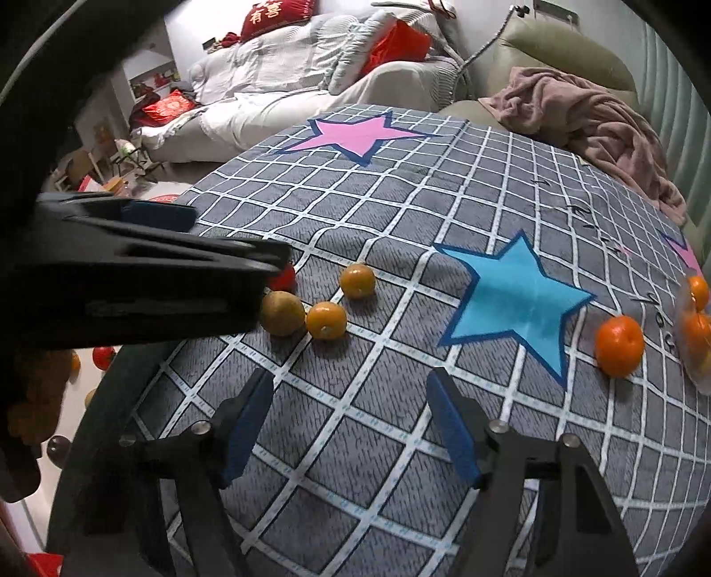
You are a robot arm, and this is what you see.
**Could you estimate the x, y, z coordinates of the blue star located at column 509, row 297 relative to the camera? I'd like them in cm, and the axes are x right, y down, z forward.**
(10.2, -0.3, 15.1)

